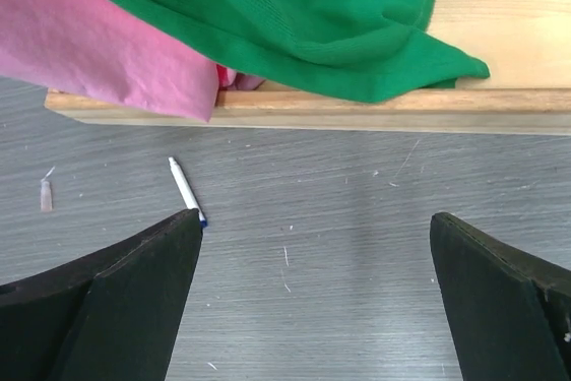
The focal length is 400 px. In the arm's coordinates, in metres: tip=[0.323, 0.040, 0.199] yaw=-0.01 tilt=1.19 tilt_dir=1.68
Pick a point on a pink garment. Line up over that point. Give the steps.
Pink garment: pixel (68, 40)
Spot straight below the gripper: (387, 257)
Gap right in the picture ≈ -0.166 m
Gap up in the picture ≈ 0.125 m
Picture right, in the arm's axes = (cos(yaw), sin(yaw)) = (cos(-0.01), sin(-0.01)) = (1.000, -0.010)
Picture up, in the arm's axes = (-sin(yaw), cos(yaw)) = (0.010, 1.000)
Move = gap right × picture right + gap up × picture up = -0.166 × (1.000, -0.010) + 0.125 × (0.010, 1.000) = (-0.165, 0.127) m
New position = tip + move = (0.323, 0.040) + (-0.165, 0.127) = (0.158, 0.167) m
Length of the move = √((-0.165)² + 0.127²) = 0.208 m
Lined up before moving (within 0.02 m)? 0.208 ≥ 0.02, so no
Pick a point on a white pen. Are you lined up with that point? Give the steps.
White pen: pixel (188, 196)
Spot straight below the gripper: (387, 257)
Gap right in the picture ≈ -0.186 m
Gap up in the picture ≈ 0.062 m
Picture right, in the arm's axes = (cos(yaw), sin(yaw)) = (cos(-0.01), sin(-0.01)) = (1.000, -0.010)
Picture up, in the arm's axes = (-sin(yaw), cos(yaw)) = (0.010, 1.000)
Move = gap right × picture right + gap up × picture up = -0.186 × (1.000, -0.010) + 0.062 × (0.010, 1.000) = (-0.185, 0.064) m
New position = tip + move = (0.323, 0.040) + (-0.185, 0.064) = (0.138, 0.104) m
Length of the move = √((-0.185)² + 0.064²) = 0.196 m
Lined up (within 0.02 m)? 0.196 ≥ 0.02, so no
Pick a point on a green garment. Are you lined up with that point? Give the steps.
Green garment: pixel (319, 8)
Spot straight below the gripper: (387, 257)
Gap right in the picture ≈ -0.020 m
Gap up in the picture ≈ 0.155 m
Picture right, in the arm's axes = (cos(yaw), sin(yaw)) = (cos(-0.01), sin(-0.01)) = (1.000, -0.010)
Picture up, in the arm's axes = (-sin(yaw), cos(yaw)) = (0.010, 1.000)
Move = gap right × picture right + gap up × picture up = -0.020 × (1.000, -0.010) + 0.155 × (0.010, 1.000) = (-0.018, 0.155) m
New position = tip + move = (0.323, 0.040) + (-0.018, 0.155) = (0.305, 0.195) m
Length of the move = √((-0.018)² + 0.155²) = 0.156 m
Lined up (within 0.02 m)? 0.156 ≥ 0.02, so no
